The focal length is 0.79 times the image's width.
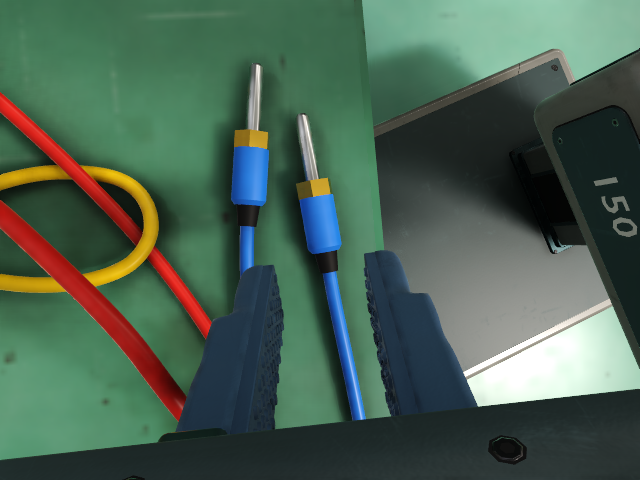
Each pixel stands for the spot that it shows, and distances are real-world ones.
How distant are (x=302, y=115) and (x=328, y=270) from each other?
0.067 m

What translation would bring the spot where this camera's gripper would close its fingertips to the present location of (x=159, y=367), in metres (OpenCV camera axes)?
(-0.045, 0.020, -0.024)

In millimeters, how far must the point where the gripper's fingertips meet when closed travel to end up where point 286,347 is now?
75

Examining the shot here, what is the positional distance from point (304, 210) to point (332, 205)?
0.012 meters

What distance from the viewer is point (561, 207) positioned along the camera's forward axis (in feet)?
2.510

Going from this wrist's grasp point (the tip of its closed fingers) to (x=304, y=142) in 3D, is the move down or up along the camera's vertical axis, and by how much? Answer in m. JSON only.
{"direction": "up", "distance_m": 0.056}

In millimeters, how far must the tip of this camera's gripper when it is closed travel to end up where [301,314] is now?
69

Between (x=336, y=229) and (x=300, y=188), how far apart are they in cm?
2.3

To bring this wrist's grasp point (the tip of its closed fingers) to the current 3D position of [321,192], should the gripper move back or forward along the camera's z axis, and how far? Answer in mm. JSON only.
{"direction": "forward", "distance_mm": 53}

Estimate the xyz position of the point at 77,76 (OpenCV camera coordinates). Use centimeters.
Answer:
(-10.4, -7.0, 21.9)

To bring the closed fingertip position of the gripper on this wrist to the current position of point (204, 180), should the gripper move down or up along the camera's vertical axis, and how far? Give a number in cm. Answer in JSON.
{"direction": "up", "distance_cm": 4.1}

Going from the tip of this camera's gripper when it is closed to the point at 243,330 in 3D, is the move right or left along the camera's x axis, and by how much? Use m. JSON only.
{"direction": "left", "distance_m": 0.019}

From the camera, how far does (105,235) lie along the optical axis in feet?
0.720

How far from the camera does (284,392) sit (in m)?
0.228

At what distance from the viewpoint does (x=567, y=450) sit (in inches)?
2.56

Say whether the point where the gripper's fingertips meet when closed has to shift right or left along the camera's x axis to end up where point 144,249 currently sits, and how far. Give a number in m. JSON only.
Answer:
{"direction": "left", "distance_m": 0.072}

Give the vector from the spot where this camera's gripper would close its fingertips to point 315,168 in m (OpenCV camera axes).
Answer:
(-0.003, -0.045, 0.057)

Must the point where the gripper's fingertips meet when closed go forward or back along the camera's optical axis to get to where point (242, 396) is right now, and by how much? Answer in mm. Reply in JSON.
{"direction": "back", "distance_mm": 60}

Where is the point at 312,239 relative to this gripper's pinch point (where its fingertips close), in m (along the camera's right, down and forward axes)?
(-0.004, -0.015, 0.054)

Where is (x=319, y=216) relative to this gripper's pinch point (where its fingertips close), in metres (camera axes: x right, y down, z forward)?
(-0.001, -0.025, 0.052)
